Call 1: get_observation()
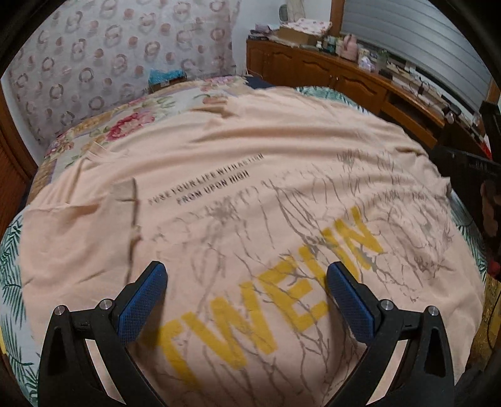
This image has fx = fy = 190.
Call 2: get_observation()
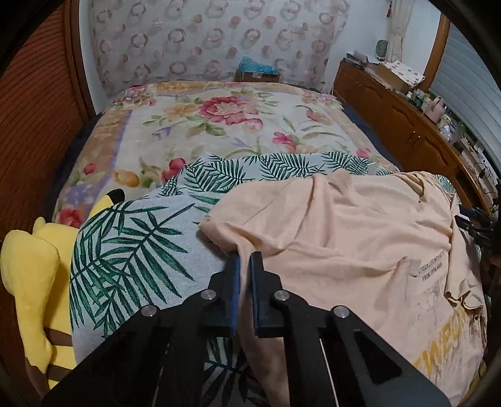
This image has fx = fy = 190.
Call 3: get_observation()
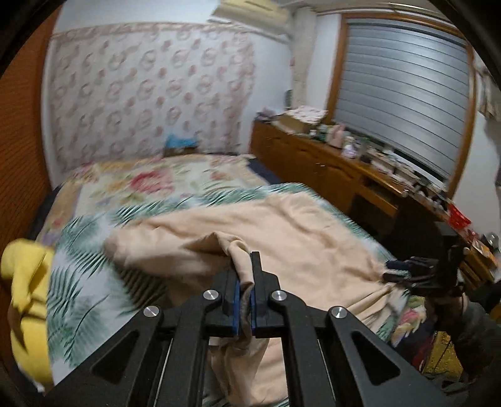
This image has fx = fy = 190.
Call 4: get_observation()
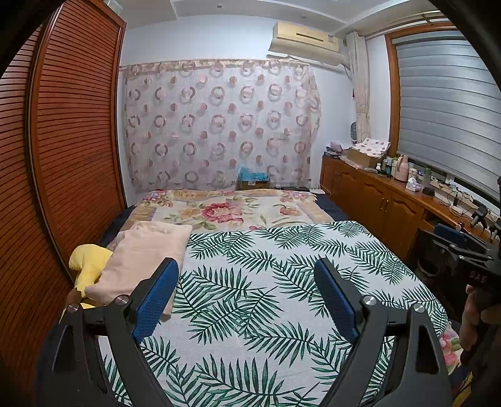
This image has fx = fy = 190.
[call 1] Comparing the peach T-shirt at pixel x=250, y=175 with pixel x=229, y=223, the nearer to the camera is pixel x=229, y=223.
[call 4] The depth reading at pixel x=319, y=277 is 10.4 cm.
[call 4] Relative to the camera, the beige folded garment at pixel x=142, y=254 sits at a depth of 33.0 cm.
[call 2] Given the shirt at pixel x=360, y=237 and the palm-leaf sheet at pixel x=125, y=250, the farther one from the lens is the shirt.
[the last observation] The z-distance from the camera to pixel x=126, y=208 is 106.3 cm.
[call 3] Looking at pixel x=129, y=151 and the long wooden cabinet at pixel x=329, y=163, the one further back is pixel x=129, y=151.
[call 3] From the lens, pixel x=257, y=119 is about 200.7 cm away.
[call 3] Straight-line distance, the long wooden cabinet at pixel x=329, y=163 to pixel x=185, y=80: 150.8 cm.
